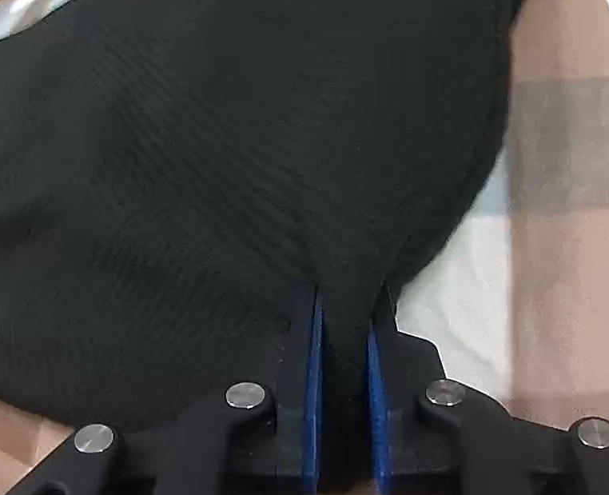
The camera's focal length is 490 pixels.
Q1. How much distance separates the camera from the spot at pixel (531, 45)?
[1] 203 millimetres
[2] 141 millimetres
A1. 1

Q2. Figure out whether the spot at pixel (243, 328) or the spot at pixel (264, 479) is nearer the camera.
[1] the spot at pixel (243, 328)
[2] the spot at pixel (264, 479)
A2. 2

Q3. Quick one: the spot at pixel (342, 429) or the spot at pixel (415, 85), which is farther out from the camera?
[1] the spot at pixel (342, 429)
[2] the spot at pixel (415, 85)
A3. 2

Q4. What is the distance between the camera and the spot at pixel (292, 210)?
[1] 39 millimetres
[2] 85 millimetres
[3] 183 millimetres
[4] 396 millimetres
A4. 3

Q5. Depth estimate for the spot at pixel (55, 305), please.
[1] 132 millimetres
[2] 213 millimetres
[3] 82 millimetres
A5. 2

Q6. Find the real distance, not the image one, between the spot at pixel (55, 305) and the spot at pixel (415, 85).
[1] 193 millimetres
[2] 58 millimetres
[3] 32 millimetres
[4] 105 millimetres
A6. 1

